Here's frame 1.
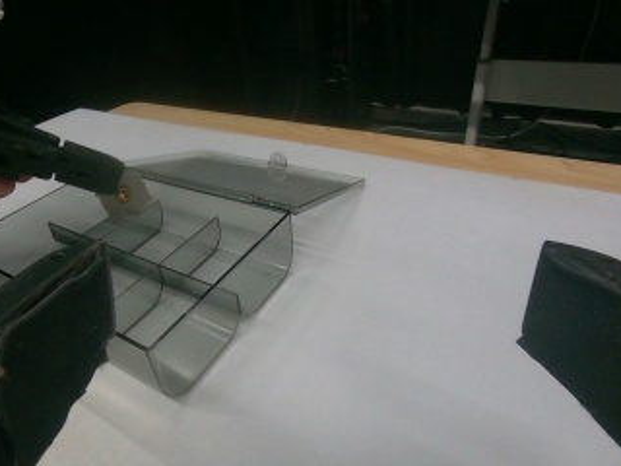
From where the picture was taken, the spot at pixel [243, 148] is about 0.452 meters away.
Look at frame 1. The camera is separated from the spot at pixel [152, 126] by 0.527 meters.
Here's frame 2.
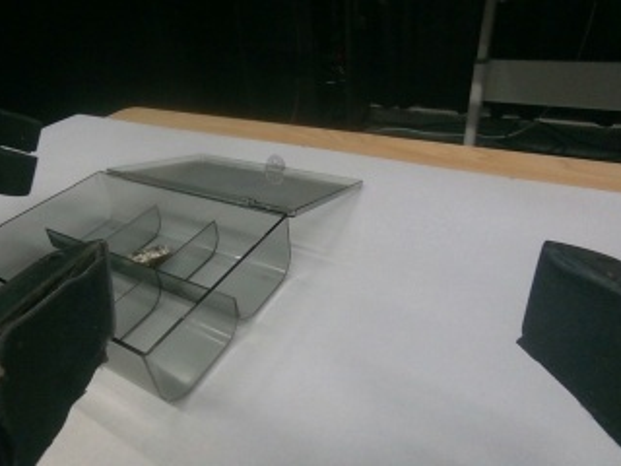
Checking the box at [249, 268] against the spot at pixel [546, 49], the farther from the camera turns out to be the spot at pixel [546, 49].
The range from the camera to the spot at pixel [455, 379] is 0.210 meters.
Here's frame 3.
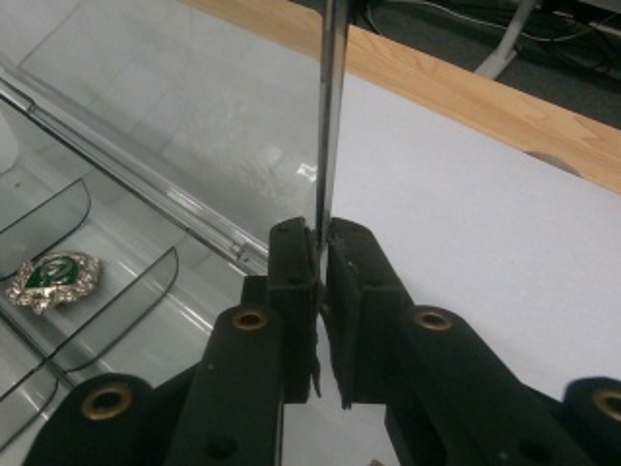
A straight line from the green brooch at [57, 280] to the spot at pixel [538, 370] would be 0.200 meters long.
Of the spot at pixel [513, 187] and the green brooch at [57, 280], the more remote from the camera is the spot at pixel [513, 187].
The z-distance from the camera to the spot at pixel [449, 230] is 0.219 meters.
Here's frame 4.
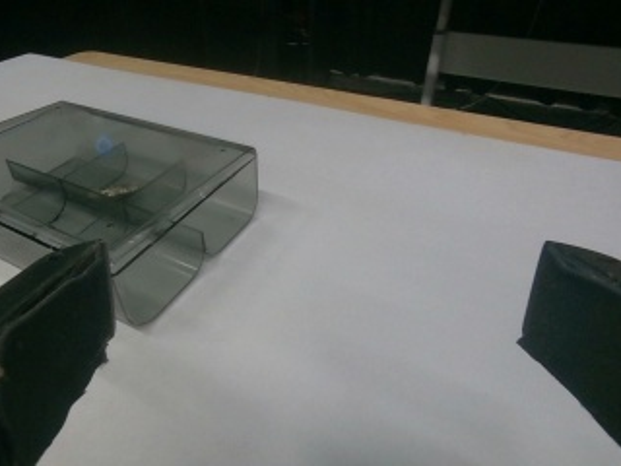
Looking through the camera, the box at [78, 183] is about 0.283 meters away.
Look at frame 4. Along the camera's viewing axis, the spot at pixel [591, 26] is 1.631 meters out.
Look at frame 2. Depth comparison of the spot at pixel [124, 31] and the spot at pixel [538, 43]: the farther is the spot at pixel [538, 43].
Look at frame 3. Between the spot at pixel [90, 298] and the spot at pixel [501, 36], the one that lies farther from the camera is the spot at pixel [501, 36].
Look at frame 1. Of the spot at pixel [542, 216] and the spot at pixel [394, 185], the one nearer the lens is the spot at pixel [542, 216].
